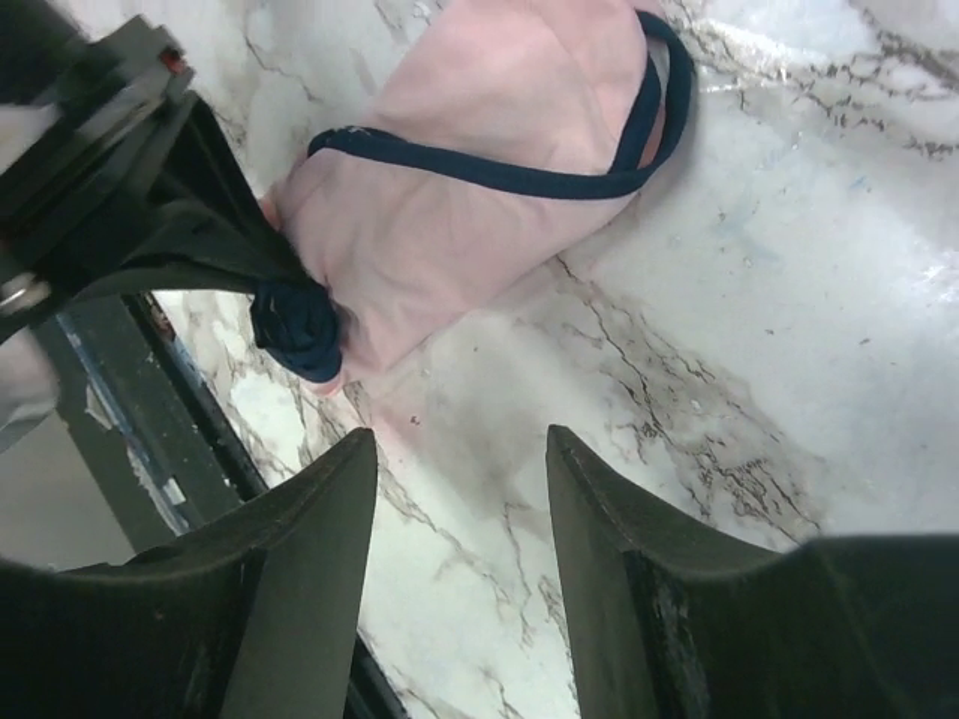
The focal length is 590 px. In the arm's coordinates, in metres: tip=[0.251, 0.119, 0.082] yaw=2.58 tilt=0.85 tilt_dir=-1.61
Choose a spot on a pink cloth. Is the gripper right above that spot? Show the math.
Pink cloth: pixel (528, 83)
Where the gripper would land: (565, 388)
Offset right in the picture ≈ -0.008 m
Offset up in the picture ≈ 0.100 m
Picture right, in the arm's axes = (cos(yaw), sin(yaw)) = (cos(2.58), sin(2.58)) = (-0.846, 0.533)
Picture up, in the arm's axes = (-sin(yaw), cos(yaw)) = (-0.533, -0.846)
Move = offset right · picture right + offset up · picture up = -0.008 · (-0.846, 0.533) + 0.100 · (-0.533, -0.846) = (-0.047, -0.089) m
Goal = tip + move = (0.251, 0.119) + (-0.047, -0.089) = (0.204, 0.030) m
Distance to move = √((-0.047)² + (-0.089)²) = 0.101 m
Lined up (within 0.02 m)? 0.101 ≥ 0.02, so no
